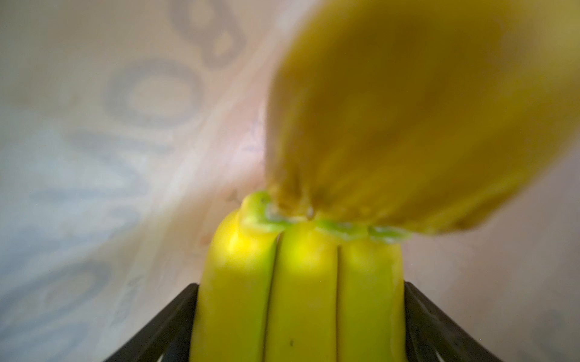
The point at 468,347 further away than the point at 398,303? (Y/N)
N
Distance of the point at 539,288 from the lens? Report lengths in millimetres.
142
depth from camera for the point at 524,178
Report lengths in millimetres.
140
